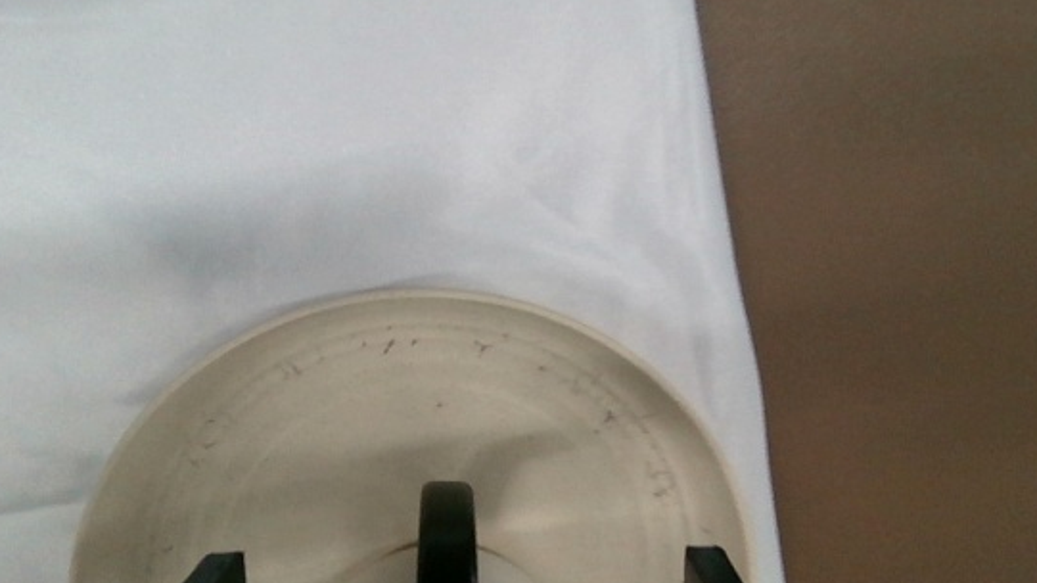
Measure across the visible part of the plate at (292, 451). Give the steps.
Actual size ~ 22.2 cm
Edges: (83, 519), (738, 519)
Size in pixels = 738 - 83 = 655 px
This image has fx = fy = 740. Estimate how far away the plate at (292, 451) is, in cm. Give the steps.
Distance = focal length * actual size / size in pixels = 740 * 22.2 / 655 = 25.1 cm
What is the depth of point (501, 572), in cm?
25.5
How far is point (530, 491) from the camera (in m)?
0.265
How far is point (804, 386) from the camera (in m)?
0.280
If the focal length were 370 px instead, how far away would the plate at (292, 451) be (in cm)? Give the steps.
Distance = focal length * actual size / size in pixels = 370 * 22.2 / 655 = 12.5 cm
